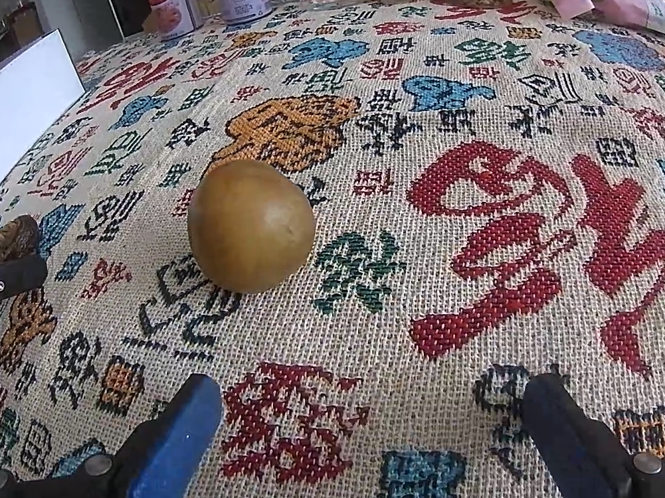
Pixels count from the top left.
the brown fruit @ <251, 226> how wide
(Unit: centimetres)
4.7 centimetres
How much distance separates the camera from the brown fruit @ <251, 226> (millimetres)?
131 millimetres
